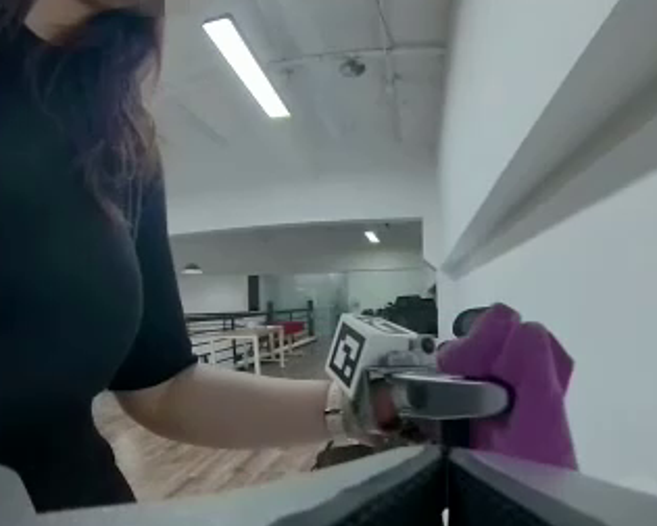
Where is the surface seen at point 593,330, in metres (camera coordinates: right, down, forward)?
(0.516, 0.130, 0.463)

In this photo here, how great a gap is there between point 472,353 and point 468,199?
1.141m

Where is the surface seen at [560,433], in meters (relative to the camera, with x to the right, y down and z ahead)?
(0.146, 0.114, 0.149)

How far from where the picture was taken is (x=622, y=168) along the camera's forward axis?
1.190 feet

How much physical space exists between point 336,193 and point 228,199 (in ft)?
4.147

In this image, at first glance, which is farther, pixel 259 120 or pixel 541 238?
pixel 259 120

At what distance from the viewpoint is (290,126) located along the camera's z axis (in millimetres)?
3193

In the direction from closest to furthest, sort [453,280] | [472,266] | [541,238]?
1. [541,238]
2. [472,266]
3. [453,280]

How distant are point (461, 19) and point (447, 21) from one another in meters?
0.588

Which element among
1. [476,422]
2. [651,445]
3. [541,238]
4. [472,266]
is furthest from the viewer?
[472,266]

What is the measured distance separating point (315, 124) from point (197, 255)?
3026 mm

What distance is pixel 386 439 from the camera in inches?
10.05

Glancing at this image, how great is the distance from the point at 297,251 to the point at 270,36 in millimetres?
3120

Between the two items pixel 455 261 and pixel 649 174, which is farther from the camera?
pixel 455 261

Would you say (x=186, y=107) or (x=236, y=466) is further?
(x=186, y=107)

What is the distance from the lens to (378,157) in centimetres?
326.0

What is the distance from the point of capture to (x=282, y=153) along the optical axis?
11.711 ft

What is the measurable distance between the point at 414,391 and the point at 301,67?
101.87 inches

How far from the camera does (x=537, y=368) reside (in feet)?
0.555

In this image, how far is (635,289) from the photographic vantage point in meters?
0.338

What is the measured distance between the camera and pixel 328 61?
2170 millimetres

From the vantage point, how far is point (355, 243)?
4.630 m

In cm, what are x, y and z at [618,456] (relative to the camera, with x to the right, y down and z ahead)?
(49.6, 35.4, 33.7)
